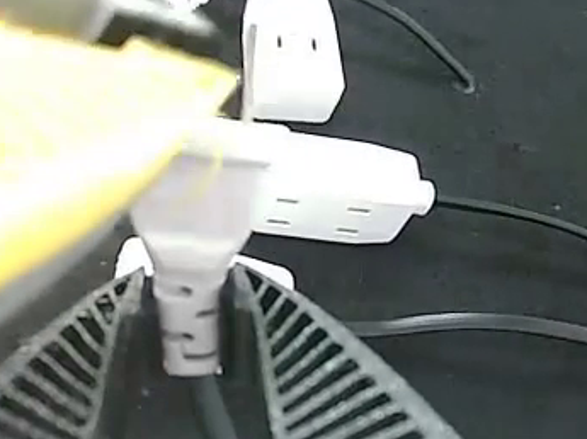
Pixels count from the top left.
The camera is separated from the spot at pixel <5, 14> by 6 centimetres.
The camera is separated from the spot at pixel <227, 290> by 12 centimetres.
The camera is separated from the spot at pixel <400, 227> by 24 centimetres.
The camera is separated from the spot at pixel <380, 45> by 29 centimetres.
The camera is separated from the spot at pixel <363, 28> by 29 centimetres.
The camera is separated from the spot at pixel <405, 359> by 24 centimetres.
